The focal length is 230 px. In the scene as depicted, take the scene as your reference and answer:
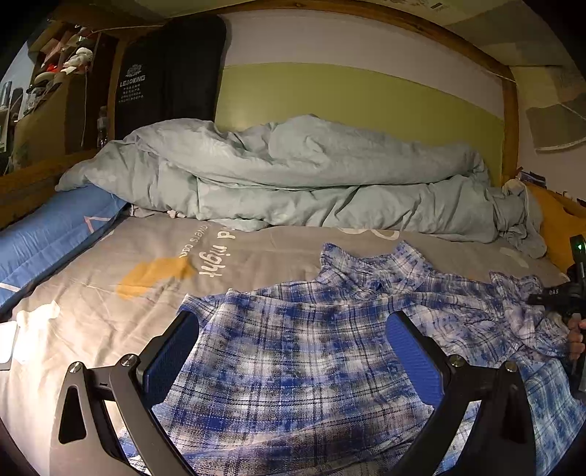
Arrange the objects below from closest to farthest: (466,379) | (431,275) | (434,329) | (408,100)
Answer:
1. (466,379)
2. (434,329)
3. (431,275)
4. (408,100)

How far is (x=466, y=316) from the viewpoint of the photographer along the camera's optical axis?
0.237m

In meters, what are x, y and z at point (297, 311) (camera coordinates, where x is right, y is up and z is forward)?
(0.005, -0.076, 0.258)

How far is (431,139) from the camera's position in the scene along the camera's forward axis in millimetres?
785

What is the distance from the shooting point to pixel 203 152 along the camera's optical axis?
1.591 feet

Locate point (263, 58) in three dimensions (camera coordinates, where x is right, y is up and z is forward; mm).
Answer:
(-121, 766, 677)

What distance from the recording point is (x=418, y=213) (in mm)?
493

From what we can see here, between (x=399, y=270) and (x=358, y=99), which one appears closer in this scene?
(x=399, y=270)

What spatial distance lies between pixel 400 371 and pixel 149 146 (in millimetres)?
767

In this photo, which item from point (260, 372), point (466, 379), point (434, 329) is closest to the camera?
point (466, 379)

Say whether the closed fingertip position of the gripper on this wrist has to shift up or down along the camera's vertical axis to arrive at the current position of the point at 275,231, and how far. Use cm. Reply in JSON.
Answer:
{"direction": "up", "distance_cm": 6.7}

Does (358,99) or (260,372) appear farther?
(358,99)

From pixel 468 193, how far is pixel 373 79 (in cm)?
59.8

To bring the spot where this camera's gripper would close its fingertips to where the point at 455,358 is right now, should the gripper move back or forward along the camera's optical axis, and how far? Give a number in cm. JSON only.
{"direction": "back", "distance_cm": 6.6}

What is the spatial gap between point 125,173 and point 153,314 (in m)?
0.502

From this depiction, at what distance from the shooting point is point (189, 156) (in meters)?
0.499

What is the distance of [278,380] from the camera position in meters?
0.177

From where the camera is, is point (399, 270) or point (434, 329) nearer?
point (434, 329)

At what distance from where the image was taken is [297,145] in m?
0.528

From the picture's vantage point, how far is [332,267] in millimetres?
345

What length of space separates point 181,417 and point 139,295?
0.710 feet

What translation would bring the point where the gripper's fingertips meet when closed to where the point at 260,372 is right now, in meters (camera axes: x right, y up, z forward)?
(-0.029, -0.079, 0.050)

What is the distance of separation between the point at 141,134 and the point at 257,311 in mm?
677

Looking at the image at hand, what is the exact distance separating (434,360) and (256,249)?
38.7 centimetres

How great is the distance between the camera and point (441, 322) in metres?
0.236

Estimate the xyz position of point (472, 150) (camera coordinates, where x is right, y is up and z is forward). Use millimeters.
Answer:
(739, 398, 647)

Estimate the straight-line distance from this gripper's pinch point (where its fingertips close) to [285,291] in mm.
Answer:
185
